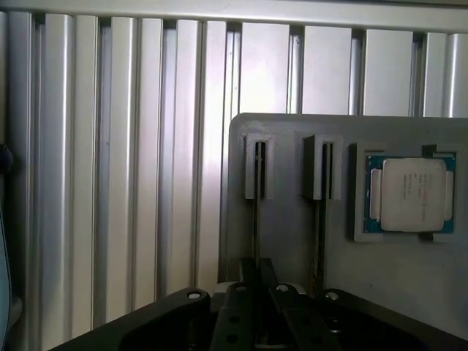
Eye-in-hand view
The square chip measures five centimetres across.
